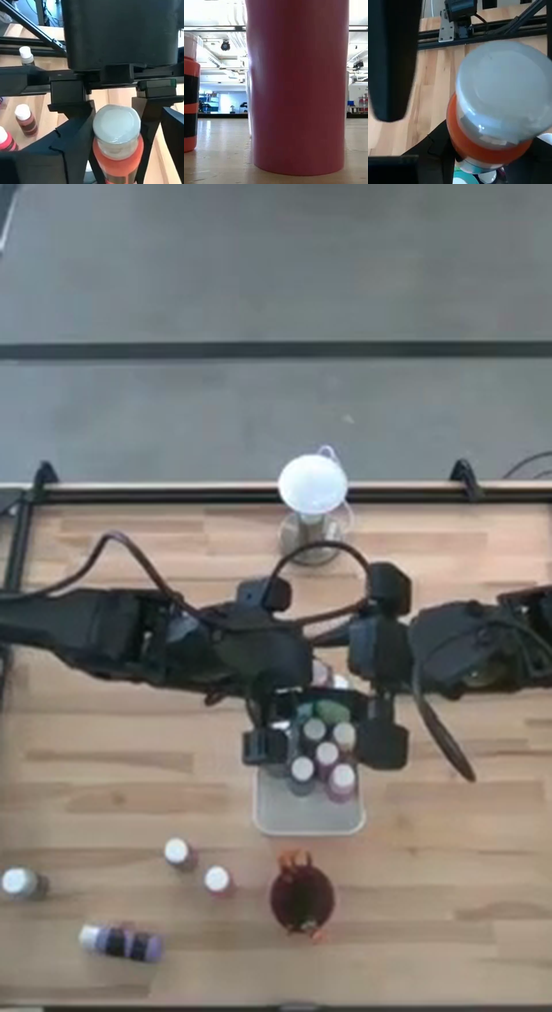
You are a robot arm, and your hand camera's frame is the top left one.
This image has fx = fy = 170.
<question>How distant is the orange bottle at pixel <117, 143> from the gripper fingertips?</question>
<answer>0.9 in</answer>
